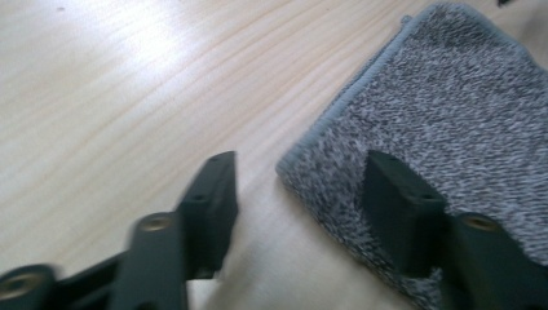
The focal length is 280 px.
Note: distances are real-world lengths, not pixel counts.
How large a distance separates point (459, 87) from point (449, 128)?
26 mm

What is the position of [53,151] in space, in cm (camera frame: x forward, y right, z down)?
(12.8, -10.1, -0.1)

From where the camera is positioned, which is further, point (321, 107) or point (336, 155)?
point (321, 107)

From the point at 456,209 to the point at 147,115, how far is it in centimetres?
13.8

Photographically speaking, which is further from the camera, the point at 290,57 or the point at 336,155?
the point at 290,57

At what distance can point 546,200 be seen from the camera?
0.112 meters

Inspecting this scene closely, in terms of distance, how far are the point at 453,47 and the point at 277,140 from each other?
0.111 metres

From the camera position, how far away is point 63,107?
140 mm

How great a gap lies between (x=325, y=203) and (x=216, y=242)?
0.174ft

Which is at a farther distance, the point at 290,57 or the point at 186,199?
the point at 290,57

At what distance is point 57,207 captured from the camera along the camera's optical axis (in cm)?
11.5

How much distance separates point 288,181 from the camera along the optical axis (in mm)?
118

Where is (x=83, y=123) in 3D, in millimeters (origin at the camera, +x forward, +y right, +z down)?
(136, -92, -15)

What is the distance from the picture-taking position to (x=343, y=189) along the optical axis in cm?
9.8

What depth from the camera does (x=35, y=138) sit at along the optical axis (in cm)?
13.1

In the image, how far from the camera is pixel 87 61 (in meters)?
0.156

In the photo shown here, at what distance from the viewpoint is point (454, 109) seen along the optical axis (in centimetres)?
13.5

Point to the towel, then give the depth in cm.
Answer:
[446,122], 13.3 cm
